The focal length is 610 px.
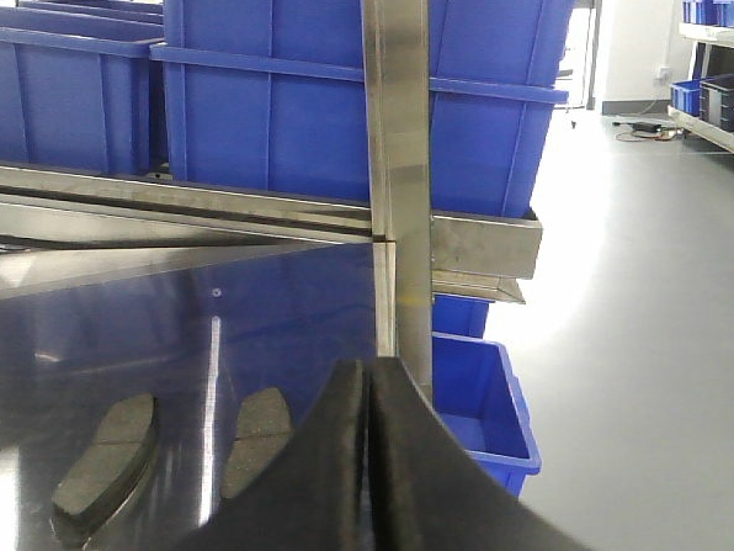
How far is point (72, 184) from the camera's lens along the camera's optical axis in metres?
0.696

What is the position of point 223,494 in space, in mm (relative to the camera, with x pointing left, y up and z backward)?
(74, -113, -319)

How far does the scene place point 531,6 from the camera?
634mm

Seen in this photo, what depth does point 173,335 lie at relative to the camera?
48.2 cm

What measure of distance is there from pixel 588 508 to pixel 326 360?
46.45 inches

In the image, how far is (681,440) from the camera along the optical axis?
5.182 feet

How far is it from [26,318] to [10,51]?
35.0 cm

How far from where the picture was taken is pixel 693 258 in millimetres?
2595

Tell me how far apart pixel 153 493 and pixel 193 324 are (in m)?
0.185

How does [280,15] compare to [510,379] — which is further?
[510,379]

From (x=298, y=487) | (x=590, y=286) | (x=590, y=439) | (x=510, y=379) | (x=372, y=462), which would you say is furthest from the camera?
(x=590, y=286)

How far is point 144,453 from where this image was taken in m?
0.350

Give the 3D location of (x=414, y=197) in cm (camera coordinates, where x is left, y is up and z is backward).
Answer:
(-4.9, 8.1, -62.9)

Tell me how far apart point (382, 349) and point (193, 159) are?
15.86 inches

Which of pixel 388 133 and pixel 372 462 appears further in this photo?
pixel 388 133

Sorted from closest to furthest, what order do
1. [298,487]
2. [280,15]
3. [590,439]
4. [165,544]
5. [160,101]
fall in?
[298,487]
[165,544]
[280,15]
[160,101]
[590,439]

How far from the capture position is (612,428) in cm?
162.9

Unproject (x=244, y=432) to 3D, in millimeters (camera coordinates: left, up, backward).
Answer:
(71, -90, -356)

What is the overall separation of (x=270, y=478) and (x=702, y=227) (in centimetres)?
326.0

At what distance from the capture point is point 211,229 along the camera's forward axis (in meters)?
0.669

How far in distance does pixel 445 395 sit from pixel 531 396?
0.570 meters

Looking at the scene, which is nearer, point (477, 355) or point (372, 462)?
point (372, 462)

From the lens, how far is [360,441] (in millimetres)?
94
